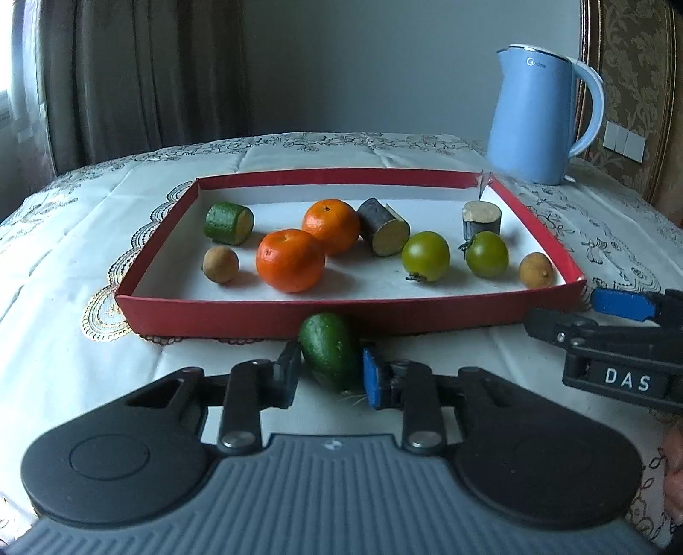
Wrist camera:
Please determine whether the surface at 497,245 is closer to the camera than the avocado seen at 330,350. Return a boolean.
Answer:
false
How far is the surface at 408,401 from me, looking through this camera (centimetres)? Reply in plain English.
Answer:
The z-distance from the camera to the surface at 408,401 is 7.8cm.
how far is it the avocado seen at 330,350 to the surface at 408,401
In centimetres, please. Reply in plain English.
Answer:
A string stretched from the avocado seen at 330,350 to the surface at 408,401 would measure 7.1cm.
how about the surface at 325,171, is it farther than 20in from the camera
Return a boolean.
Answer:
false
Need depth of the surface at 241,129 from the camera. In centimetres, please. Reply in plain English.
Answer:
The depth of the surface at 241,129 is 120.3cm.
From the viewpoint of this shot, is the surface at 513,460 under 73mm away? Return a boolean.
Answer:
true
